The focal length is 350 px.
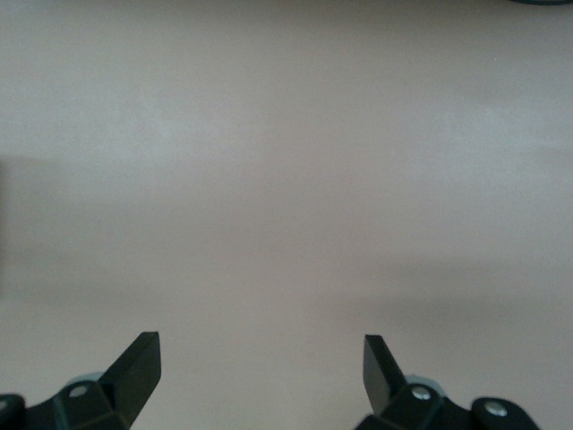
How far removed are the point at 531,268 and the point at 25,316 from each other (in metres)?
0.881

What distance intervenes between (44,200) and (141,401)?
58.6cm

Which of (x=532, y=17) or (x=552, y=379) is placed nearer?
(x=532, y=17)

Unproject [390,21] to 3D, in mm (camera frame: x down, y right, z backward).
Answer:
(-310, 162, -545)

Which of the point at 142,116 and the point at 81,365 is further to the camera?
the point at 81,365

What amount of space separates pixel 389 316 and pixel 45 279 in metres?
0.602

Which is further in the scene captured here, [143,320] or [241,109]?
[143,320]

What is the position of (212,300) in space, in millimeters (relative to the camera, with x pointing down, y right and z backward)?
(145, -131, -596)

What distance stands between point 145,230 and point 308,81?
0.367 meters

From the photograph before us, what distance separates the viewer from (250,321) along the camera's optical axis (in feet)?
1.966

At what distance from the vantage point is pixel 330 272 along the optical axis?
588 mm

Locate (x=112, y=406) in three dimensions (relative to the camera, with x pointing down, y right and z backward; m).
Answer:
(0.061, -0.057, -0.111)

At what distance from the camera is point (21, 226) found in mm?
589

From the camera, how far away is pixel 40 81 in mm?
563

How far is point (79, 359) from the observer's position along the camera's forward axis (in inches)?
24.08

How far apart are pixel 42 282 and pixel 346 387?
563mm

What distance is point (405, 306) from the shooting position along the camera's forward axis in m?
0.592

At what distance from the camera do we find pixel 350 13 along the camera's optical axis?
0.545 metres

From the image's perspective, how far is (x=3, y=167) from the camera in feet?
1.899

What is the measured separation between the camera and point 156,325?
60.3cm

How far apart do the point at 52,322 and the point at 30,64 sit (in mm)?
439
